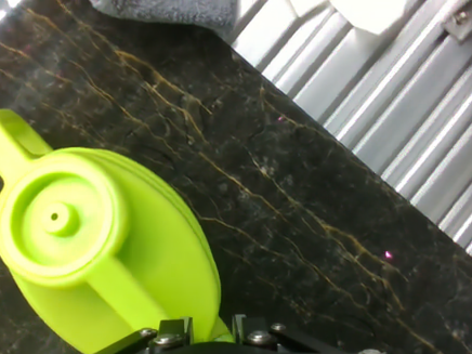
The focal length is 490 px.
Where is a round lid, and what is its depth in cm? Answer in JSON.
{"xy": [59, 226], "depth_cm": 29.2}
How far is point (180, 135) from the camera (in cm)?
46.6
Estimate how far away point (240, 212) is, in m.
0.474
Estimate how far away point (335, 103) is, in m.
0.486
